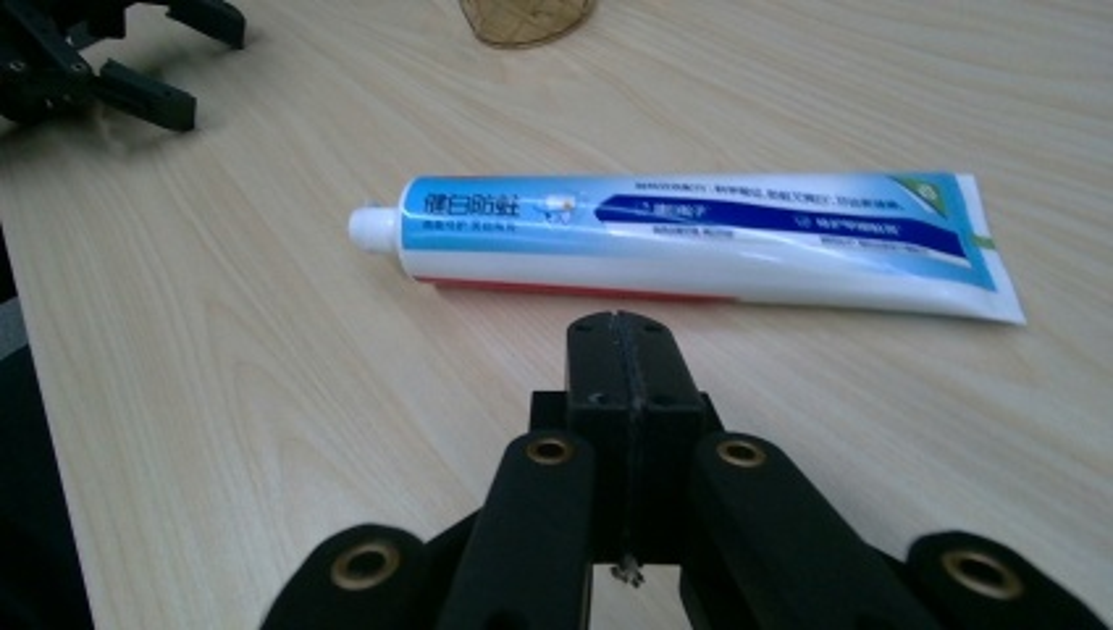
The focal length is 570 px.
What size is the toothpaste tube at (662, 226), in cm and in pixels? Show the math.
Real span ≈ 20.4 cm
Edges: (364, 207), (993, 248)
Apparent span = √((993 - 364)² + (248 - 207)²) = 630 px
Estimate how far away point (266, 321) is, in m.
0.220
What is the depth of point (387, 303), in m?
0.213
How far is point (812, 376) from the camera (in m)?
0.165
